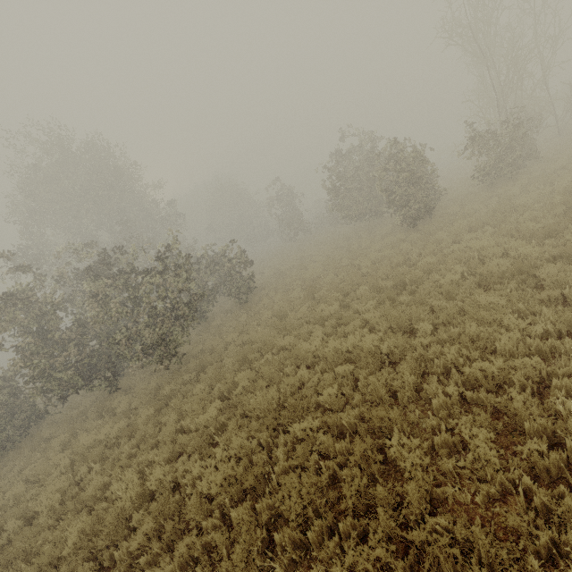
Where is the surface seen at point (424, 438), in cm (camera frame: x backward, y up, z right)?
(-486, -259, 236)

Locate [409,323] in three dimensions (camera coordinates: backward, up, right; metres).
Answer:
(-8.00, -1.04, 3.46)

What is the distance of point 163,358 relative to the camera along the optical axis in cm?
1132

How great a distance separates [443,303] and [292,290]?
9931mm

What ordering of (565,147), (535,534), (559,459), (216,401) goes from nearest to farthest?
(535,534) < (559,459) < (216,401) < (565,147)

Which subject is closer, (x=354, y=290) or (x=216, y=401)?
(x=216, y=401)

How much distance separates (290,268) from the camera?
2173cm

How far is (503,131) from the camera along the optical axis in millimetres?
15492

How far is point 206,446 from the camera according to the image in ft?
22.8

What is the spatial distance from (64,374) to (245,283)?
9.45 meters

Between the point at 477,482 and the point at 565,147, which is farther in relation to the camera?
the point at 565,147

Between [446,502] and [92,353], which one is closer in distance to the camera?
[446,502]

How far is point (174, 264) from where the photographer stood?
466 inches

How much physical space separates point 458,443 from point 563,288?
465 cm

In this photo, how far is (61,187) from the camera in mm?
22094

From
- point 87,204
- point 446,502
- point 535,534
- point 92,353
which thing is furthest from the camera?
point 87,204

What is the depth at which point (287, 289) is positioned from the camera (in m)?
17.3

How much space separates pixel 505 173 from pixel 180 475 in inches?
785

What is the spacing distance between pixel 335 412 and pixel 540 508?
3.29 metres

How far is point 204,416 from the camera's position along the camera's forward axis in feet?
24.9

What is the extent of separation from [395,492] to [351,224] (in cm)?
2540

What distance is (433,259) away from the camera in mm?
10273

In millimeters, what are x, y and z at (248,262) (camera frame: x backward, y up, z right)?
(-17438, 1444, -2261)
